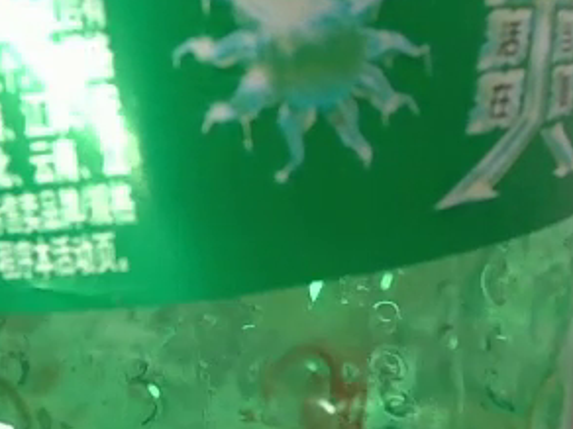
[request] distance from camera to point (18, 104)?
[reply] I'd say 5.5 cm.
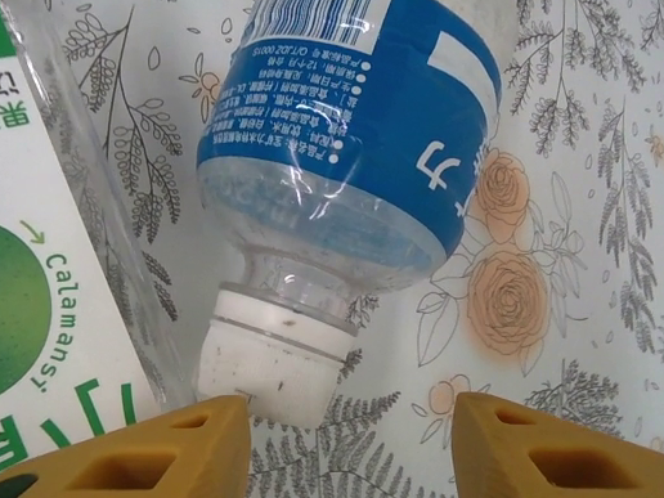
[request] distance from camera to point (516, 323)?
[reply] I'd say 18.4 cm.
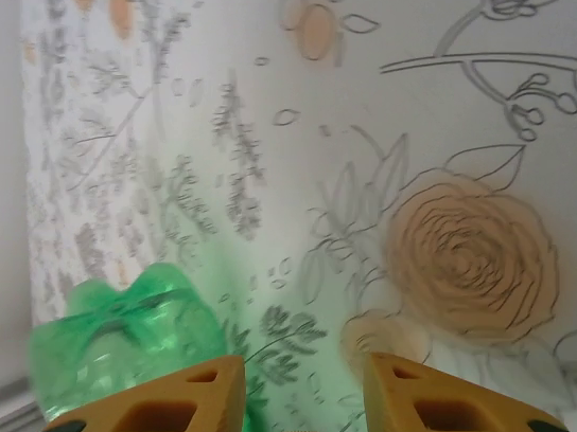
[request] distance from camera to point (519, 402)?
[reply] I'd say 6.7 cm.
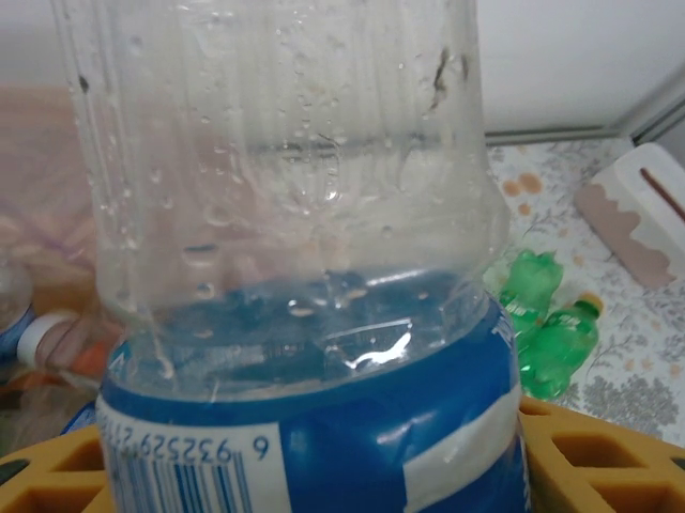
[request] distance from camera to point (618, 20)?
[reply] I'd say 56.3 cm.
